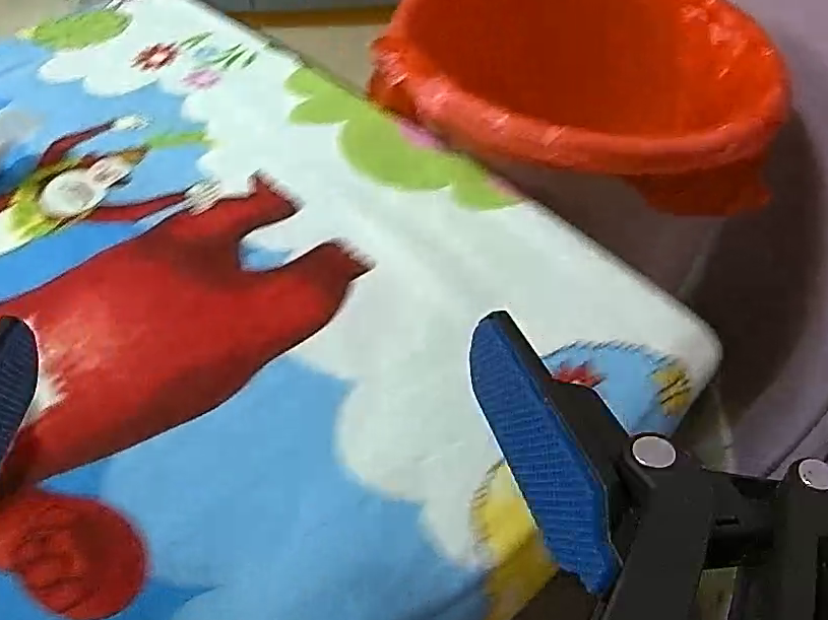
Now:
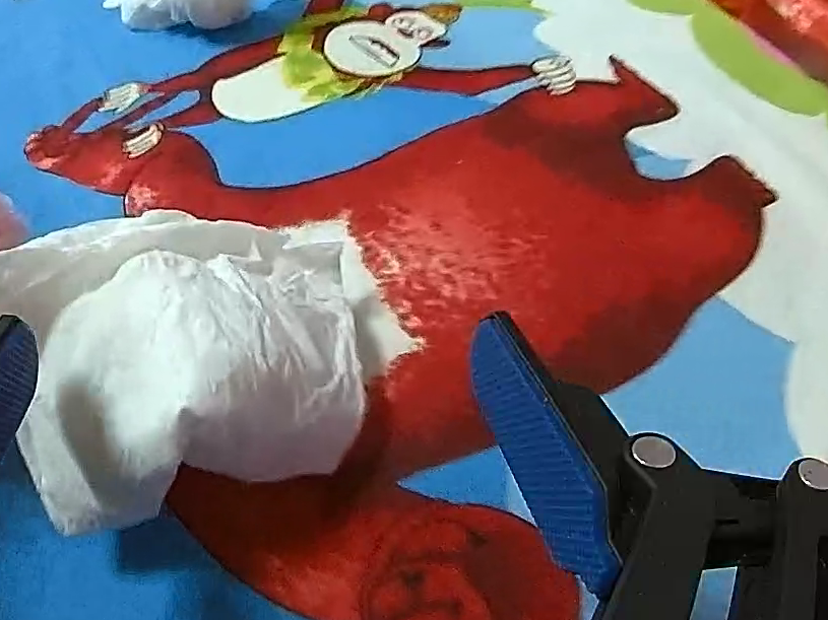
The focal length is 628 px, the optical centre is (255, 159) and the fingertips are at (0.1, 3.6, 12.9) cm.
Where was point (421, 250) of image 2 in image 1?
[71, 339]
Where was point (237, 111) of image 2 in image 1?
out of view
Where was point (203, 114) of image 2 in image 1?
out of view
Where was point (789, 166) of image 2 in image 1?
[397, 239]
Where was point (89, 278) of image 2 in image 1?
out of view
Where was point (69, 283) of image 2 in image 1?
out of view
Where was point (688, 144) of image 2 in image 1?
[300, 235]
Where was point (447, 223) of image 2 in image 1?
[91, 319]
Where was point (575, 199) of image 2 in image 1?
[186, 292]
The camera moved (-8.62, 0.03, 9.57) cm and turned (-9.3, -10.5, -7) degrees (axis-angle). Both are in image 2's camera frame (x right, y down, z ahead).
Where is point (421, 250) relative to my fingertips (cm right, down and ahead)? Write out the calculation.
Match in image 1: (71, 339)
Lens distortion: too large to triangulate
Depth: about 17.9 cm
Right of the camera: about 4.9 cm
Down from the camera: about 2.7 cm
Offset = (right, down, depth) - fingertips = (4.9, 2.7, 17.9) - (0.1, 3.6, 12.9) = (4.8, -0.9, 5.0) cm
Between the fingers? no
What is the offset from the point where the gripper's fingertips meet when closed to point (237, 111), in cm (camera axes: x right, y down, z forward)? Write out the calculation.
Match in image 1: out of view, so can't triangulate
Depth: about 24.4 cm
Right of the camera = (x - centre x) * depth / focal length = (237 - 255) * 24.4 / 628 = -0.7 cm
Down from the camera = (y - centre y) * depth / focal length = (111 - 159) * 24.4 / 628 = -1.9 cm
Offset = (right, down, depth) - fingertips = (-0.7, -1.9, 24.4) - (0.1, 3.6, 12.9) = (-0.8, -5.5, 11.5) cm
Between the fingers? no
